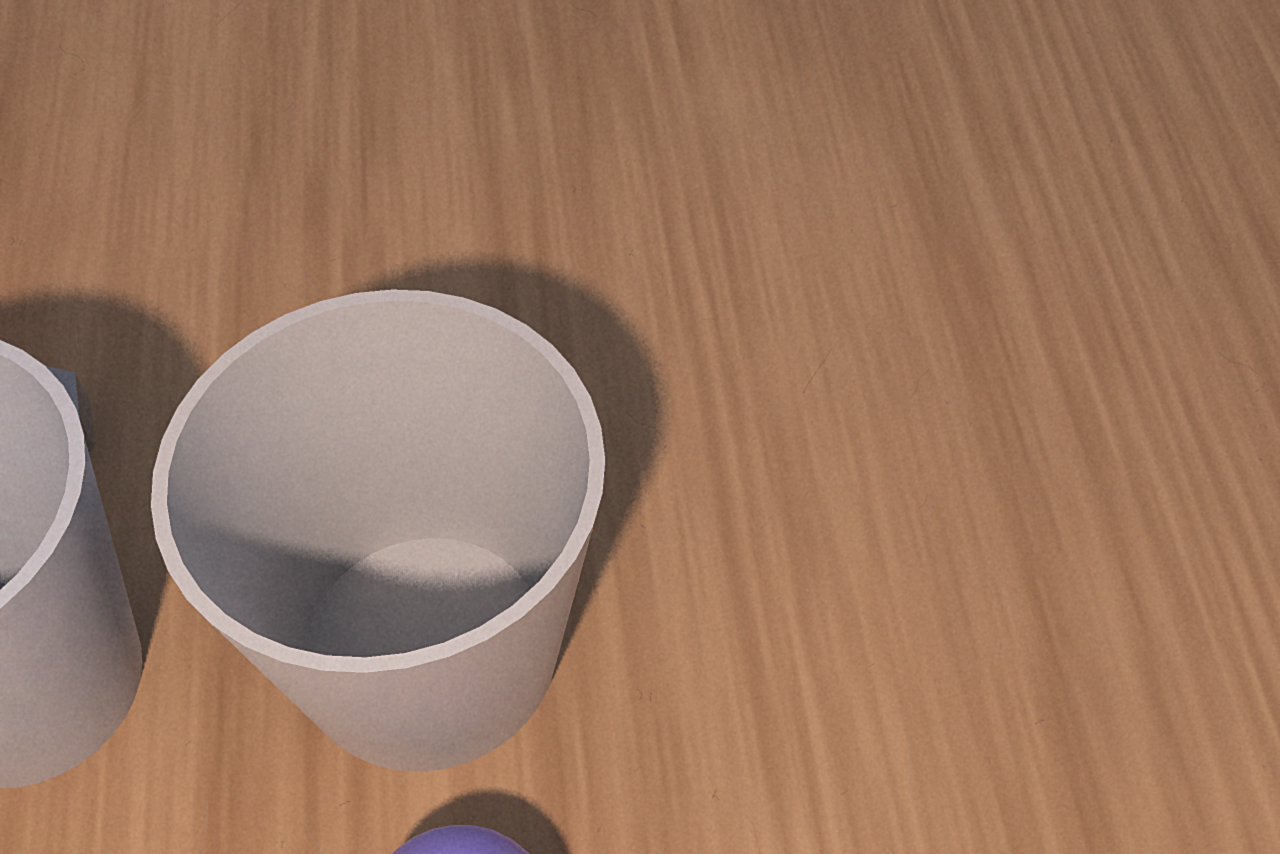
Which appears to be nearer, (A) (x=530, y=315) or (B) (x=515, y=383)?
(B) (x=515, y=383)

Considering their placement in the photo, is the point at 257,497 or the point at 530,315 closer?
the point at 257,497

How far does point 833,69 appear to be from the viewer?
0.481m

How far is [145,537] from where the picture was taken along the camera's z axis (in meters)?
0.390

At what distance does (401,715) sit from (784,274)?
182 mm

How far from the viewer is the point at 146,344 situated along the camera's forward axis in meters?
0.424

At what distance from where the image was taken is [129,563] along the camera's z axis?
1.267 ft

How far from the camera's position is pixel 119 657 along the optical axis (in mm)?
346

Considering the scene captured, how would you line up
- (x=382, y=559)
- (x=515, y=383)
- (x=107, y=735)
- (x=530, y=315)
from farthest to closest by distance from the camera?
(x=530, y=315) → (x=382, y=559) → (x=107, y=735) → (x=515, y=383)

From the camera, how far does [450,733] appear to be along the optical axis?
33.0cm

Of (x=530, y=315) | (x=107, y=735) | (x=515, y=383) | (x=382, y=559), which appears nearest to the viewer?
(x=515, y=383)

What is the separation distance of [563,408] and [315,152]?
17.9cm

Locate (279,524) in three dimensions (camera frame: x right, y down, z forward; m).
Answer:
(-0.080, 0.022, 0.352)

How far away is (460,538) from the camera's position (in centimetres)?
38.4

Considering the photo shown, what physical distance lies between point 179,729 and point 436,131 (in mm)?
195

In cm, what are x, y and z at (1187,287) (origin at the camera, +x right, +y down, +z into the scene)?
(15.0, -3.8, 43.3)

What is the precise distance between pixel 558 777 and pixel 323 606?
0.231ft

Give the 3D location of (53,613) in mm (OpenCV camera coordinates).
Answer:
(-113, 36, 303)

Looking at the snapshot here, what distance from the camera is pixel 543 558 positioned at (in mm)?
362

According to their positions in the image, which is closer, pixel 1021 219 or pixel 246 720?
pixel 246 720

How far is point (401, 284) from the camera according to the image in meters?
0.435

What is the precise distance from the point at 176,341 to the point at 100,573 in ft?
0.385

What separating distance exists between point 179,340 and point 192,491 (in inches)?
4.72
